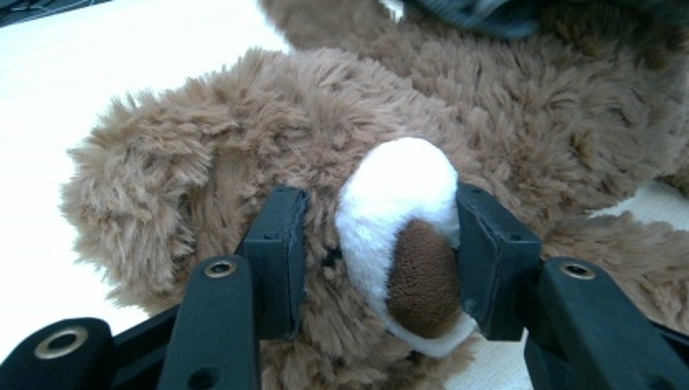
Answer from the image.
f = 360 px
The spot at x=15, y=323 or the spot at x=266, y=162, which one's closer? spot at x=266, y=162
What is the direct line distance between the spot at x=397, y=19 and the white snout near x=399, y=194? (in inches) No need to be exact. 3
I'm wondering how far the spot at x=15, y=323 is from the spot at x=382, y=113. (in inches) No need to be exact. 8
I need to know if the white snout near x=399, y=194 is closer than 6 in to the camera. Yes.
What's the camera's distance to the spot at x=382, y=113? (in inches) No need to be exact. 4
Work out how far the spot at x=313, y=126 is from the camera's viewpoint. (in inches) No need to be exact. 4
